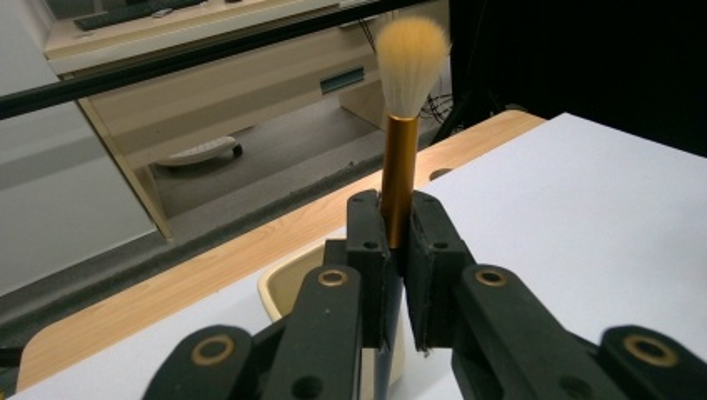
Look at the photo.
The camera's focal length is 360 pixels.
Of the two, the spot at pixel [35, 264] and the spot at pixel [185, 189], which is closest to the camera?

spot at pixel [35, 264]

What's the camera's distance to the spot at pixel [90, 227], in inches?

50.0

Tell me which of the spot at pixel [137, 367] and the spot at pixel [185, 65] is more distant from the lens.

spot at pixel [185, 65]

